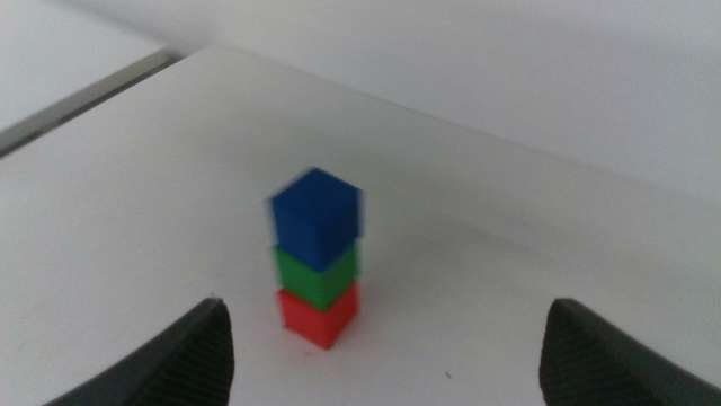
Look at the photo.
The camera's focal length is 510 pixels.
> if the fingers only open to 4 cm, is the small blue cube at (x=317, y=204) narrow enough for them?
No.
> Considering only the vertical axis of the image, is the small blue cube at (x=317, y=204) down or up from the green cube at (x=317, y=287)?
up
